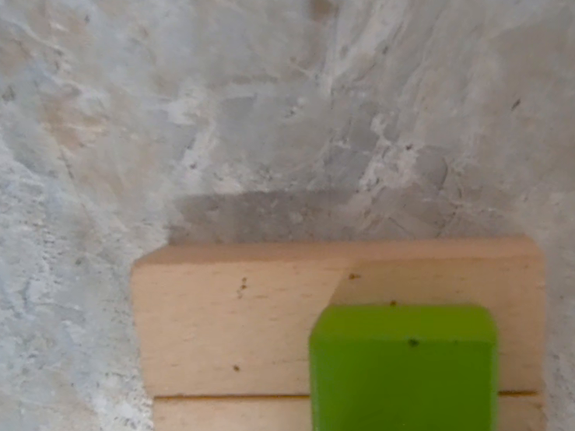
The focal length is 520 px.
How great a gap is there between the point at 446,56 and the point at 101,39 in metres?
0.066

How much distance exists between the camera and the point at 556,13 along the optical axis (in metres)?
0.090

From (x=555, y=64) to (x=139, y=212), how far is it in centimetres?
8.7

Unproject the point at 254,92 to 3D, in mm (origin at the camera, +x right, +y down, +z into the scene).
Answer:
(-5, -22, 107)

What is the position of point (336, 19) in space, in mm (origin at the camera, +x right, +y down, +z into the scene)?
(10, -34, 101)

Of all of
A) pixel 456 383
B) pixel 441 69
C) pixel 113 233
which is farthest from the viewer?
pixel 113 233

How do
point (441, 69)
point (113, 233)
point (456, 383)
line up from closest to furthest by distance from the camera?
1. point (456, 383)
2. point (441, 69)
3. point (113, 233)

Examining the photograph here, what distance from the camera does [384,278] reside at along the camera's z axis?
3.62 inches

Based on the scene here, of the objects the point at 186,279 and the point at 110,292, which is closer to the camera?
the point at 186,279

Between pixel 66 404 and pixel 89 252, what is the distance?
34 millimetres

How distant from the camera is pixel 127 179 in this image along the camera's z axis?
11.7cm

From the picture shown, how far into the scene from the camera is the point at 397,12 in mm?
98

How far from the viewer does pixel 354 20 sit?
0.328ft

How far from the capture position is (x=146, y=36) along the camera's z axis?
0.364 ft

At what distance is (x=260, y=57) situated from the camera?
0.348 feet

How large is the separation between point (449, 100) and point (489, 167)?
0.015 metres

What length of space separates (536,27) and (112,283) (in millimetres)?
99

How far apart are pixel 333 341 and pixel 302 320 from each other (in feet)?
0.058

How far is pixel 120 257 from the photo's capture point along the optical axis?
0.395 ft

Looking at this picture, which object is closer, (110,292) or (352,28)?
(352,28)

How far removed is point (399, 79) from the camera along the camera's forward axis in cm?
10.0

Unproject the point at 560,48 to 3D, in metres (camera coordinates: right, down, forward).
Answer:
(0.051, -0.029, 0.091)
